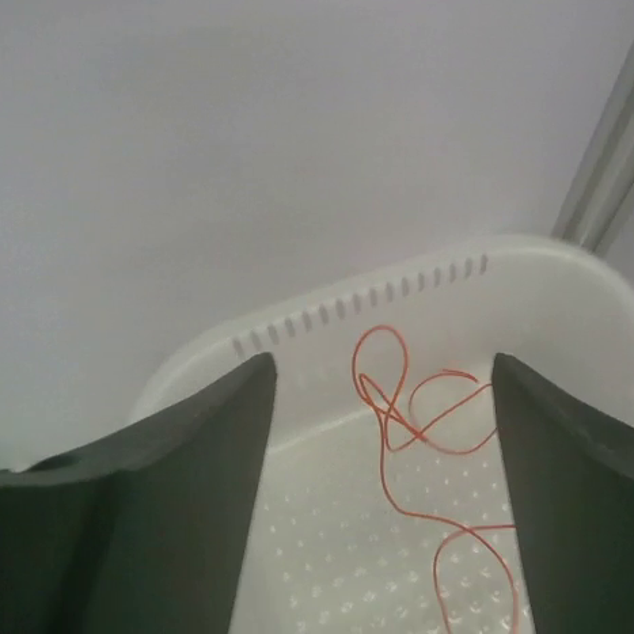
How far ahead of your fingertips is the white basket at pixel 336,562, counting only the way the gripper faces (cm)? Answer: ~3.0 cm
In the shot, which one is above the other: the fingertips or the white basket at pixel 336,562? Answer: the fingertips
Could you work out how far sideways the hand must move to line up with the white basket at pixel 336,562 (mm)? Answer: left: 36 mm
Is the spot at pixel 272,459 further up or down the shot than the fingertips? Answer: down
